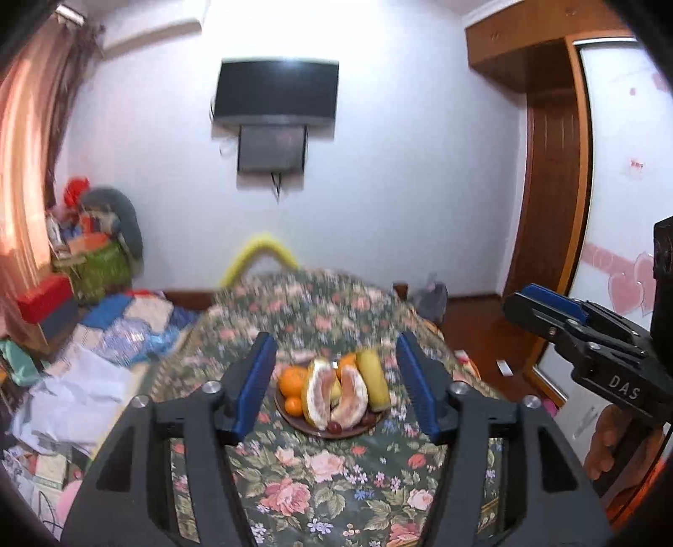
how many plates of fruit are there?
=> there's one plate of fruit.
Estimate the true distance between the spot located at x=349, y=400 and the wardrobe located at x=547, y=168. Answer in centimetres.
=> 229.1 centimetres
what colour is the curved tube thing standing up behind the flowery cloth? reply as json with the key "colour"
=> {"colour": "yellow"}
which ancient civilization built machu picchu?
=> the inca built machu picchu.
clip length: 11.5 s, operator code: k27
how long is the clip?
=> 11.5 s
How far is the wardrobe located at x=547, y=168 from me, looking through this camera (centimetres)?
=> 148.0 centimetres
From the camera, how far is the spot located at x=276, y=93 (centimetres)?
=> 121.8 centimetres
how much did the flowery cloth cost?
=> i can't tell its price from the photo.
